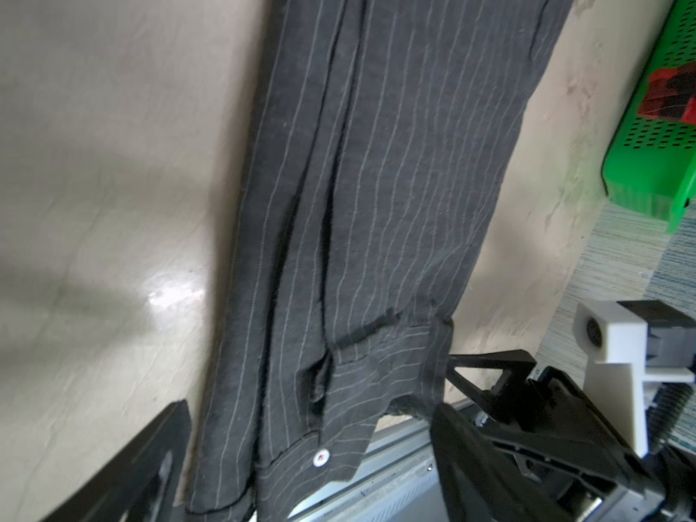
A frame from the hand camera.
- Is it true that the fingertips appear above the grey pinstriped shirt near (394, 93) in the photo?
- no
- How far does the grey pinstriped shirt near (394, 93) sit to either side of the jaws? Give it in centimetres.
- right by 4.0 centimetres
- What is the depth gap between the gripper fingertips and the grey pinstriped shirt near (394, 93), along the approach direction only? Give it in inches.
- 3.4 inches
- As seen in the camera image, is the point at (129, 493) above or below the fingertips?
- below
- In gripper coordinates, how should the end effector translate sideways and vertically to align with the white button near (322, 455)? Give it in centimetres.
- right by 0.9 centimetres, down by 10.7 centimetres
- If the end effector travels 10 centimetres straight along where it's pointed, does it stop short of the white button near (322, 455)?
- no
